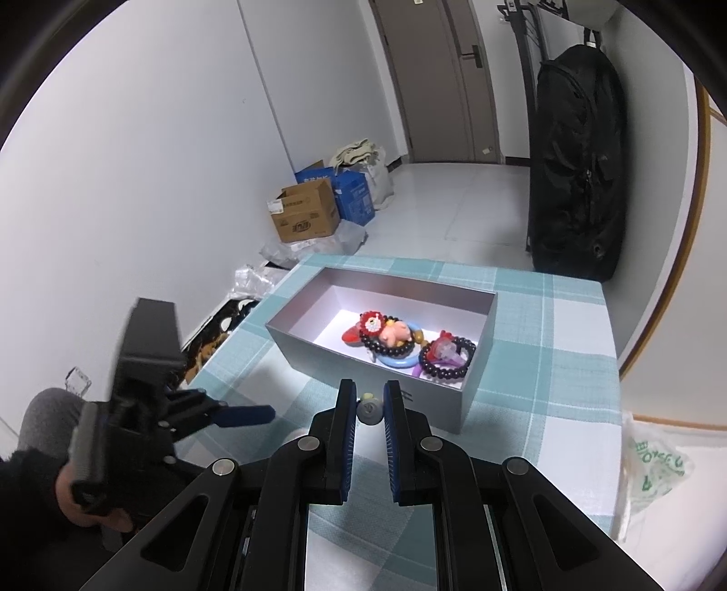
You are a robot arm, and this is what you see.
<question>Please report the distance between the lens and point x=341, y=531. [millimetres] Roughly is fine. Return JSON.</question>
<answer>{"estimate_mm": 154}</answer>
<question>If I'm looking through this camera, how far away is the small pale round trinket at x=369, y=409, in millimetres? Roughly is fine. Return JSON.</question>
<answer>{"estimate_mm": 120}</answer>
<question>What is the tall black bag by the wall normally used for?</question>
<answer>It is normally used for storing and carrying things.</answer>
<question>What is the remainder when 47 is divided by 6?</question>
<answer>The remainder is 5.</answer>
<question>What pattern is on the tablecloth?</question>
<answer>Teal and white checks</answer>
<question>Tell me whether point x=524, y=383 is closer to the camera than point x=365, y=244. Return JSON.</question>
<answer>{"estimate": true}</answer>
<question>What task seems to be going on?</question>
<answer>Small trinkets are being moved into or out of an open box with grippers.</answer>
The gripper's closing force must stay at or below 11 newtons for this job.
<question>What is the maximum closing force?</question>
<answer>11 newtons</answer>
